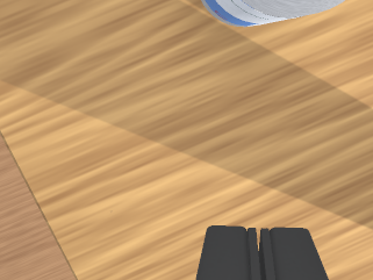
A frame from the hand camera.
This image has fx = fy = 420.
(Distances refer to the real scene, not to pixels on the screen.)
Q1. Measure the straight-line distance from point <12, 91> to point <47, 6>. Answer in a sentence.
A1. The segment joining point <12, 91> and point <47, 6> has a length of 5.0 centimetres.

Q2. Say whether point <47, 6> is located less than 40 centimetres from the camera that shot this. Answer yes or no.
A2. yes

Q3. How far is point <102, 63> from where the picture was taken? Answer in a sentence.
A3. Seen from the camera, point <102, 63> lies at a depth of 23.3 centimetres.

